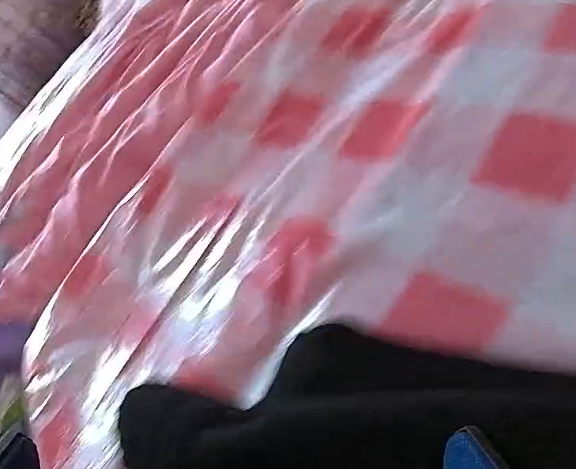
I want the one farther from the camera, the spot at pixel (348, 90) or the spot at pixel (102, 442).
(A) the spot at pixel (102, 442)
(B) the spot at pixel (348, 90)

B

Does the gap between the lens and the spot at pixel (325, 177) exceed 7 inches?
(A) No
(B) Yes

B

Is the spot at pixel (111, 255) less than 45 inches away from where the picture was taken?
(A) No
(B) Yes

B

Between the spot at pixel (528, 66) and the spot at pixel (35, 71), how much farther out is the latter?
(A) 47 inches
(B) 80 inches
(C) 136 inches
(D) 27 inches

C

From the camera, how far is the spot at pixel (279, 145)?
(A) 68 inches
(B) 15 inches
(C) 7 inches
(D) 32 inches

B

